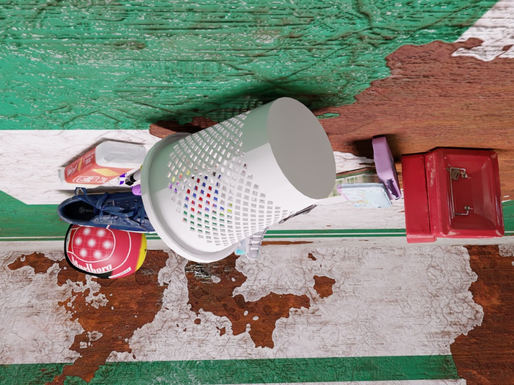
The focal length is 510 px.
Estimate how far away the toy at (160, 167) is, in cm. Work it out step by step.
Endpoints: (166, 151), (166, 183)
Physical size ≈ 5.6 cm
Apparent size = 183 − 151 = 32 px
Depth = focal length × physical size / apparent size = 510 × 5.6 / 32 = 89.2 cm
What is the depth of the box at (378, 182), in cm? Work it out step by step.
Endpoints: (376, 137), (376, 208)
Physical size ≈ 12.4 cm
Apparent size = 208 − 137 = 71 px
Depth = focal length × physical size / apparent size = 510 × 12.4 / 71 = 89.1 cm
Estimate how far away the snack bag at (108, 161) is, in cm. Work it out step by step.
Endpoints: (60, 182), (144, 146)
Physical size ≈ 15.9 cm
Apparent size = √((144 − 60)² + (182 − 146)²) = 91 px
Depth = focal length × physical size / apparent size = 510 × 15.9 / 91 = 89.1 cm
